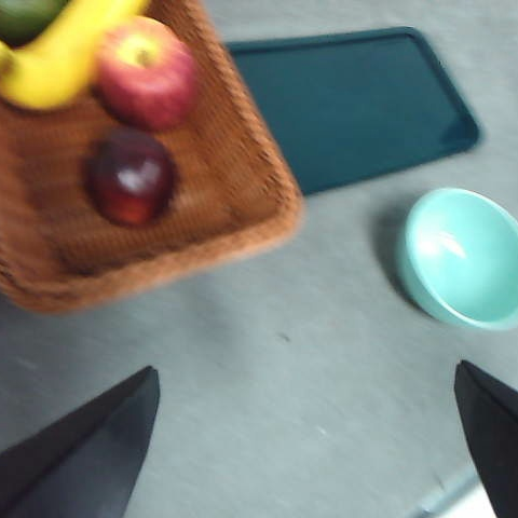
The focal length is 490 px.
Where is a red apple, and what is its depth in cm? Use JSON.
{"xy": [147, 73], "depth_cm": 33.6}
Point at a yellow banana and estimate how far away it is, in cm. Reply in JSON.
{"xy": [58, 55], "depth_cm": 33.6}
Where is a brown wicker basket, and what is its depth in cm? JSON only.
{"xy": [248, 162], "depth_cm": 37.0}
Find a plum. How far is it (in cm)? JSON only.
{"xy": [131, 176], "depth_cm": 30.9}
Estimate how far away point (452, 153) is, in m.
0.513
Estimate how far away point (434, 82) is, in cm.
54.8
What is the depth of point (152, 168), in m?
0.315
